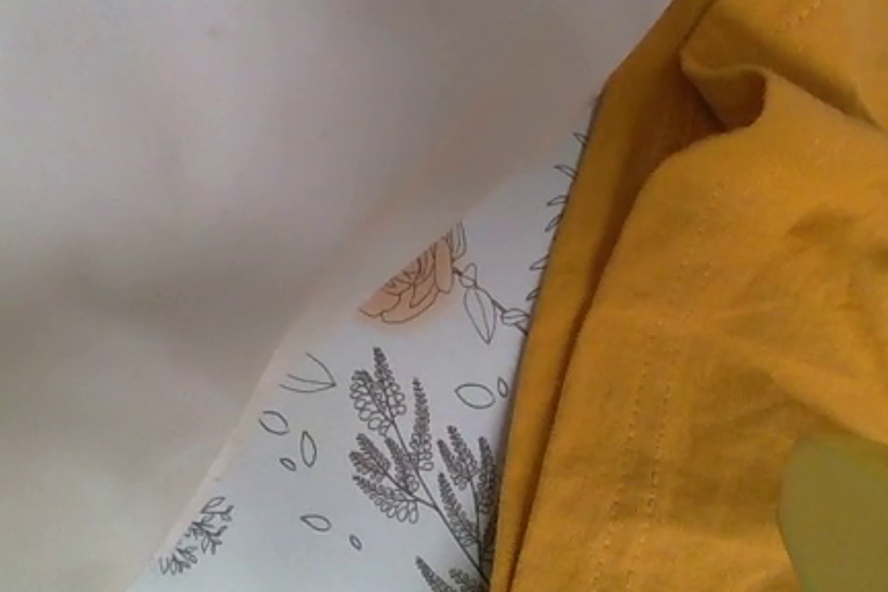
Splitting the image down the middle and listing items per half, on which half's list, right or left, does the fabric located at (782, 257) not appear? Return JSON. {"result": "left"}
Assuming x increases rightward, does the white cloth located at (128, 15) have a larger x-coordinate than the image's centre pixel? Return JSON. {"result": "no"}
